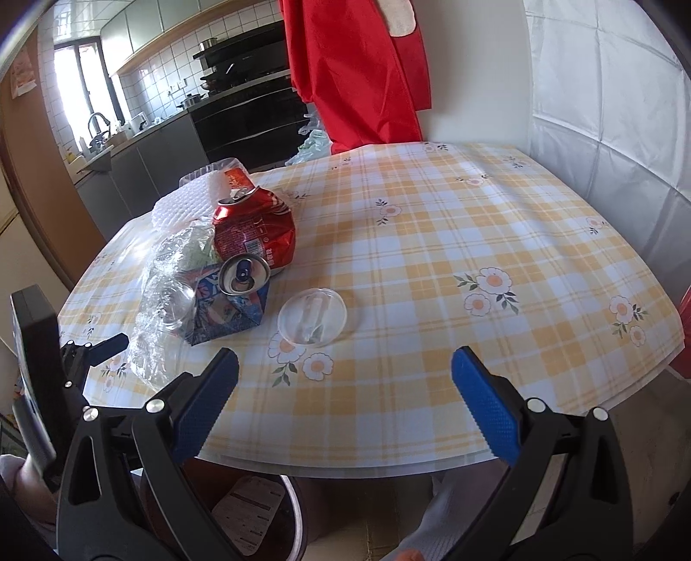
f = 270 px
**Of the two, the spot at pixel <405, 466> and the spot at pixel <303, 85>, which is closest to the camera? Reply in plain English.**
Looking at the spot at pixel <405, 466> and the spot at pixel <303, 85>, what sits nearer the lens is the spot at pixel <405, 466>.

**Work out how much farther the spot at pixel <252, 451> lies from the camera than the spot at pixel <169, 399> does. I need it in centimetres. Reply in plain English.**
In this image, the spot at pixel <252, 451> is behind the spot at pixel <169, 399> by roughly 10.1 cm.

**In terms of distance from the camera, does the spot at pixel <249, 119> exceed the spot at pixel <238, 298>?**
Yes.

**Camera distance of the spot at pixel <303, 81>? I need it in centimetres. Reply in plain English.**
Measured from the camera, the spot at pixel <303, 81> is 44.9 cm away.

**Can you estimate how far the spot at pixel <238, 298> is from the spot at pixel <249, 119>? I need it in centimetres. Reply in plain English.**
The spot at pixel <238, 298> lies at a distance from the spot at pixel <249, 119> of about 193.2 cm.

